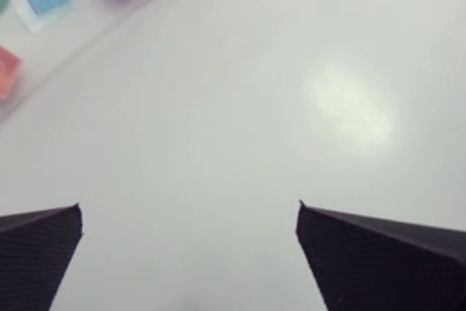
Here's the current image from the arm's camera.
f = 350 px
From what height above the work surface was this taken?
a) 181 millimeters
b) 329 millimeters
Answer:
a
